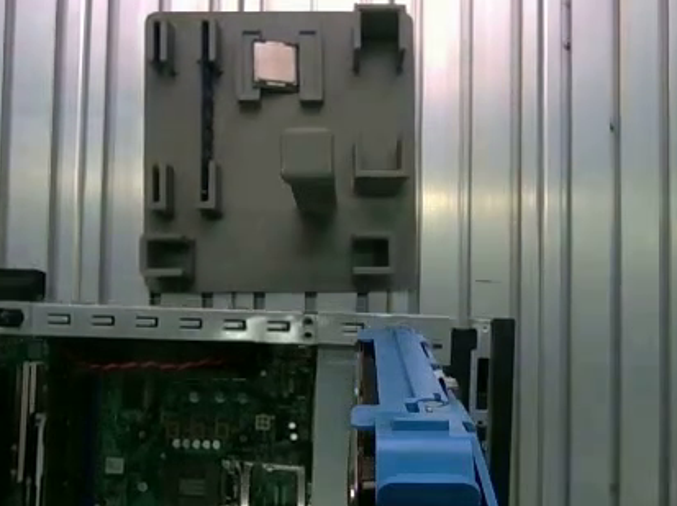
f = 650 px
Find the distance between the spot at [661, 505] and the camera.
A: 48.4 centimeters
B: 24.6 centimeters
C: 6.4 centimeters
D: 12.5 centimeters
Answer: A
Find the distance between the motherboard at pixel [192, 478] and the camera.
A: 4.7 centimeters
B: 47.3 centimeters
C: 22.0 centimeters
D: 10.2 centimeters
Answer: B
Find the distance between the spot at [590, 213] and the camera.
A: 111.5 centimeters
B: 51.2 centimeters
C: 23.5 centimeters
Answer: B
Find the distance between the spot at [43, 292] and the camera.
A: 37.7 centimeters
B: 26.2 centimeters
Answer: A
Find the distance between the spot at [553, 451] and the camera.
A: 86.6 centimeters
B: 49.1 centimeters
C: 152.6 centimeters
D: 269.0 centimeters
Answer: B
